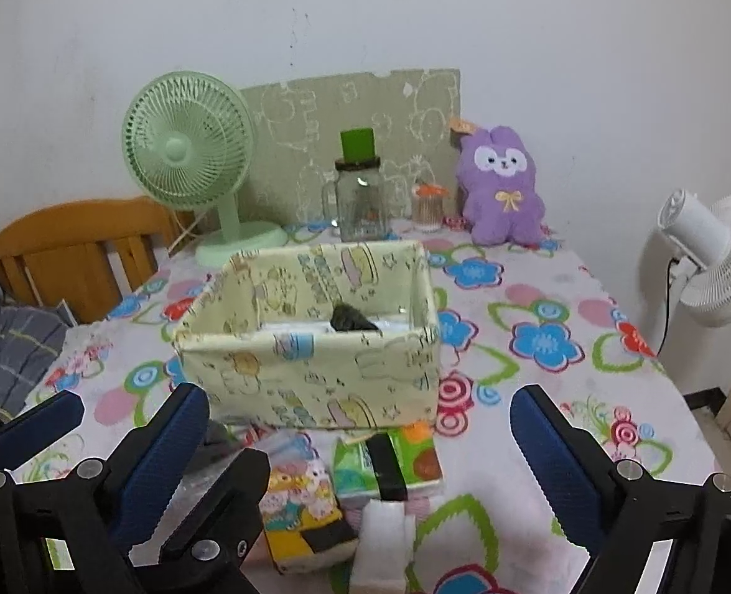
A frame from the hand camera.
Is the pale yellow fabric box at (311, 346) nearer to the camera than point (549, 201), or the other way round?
the pale yellow fabric box at (311, 346)
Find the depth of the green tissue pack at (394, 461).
24.0 centimetres
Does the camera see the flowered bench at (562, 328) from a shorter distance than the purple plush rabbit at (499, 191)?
yes
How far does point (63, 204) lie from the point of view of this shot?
72.9 centimetres
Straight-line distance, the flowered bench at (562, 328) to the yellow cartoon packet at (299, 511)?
32.4 centimetres
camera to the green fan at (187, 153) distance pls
46.1 centimetres
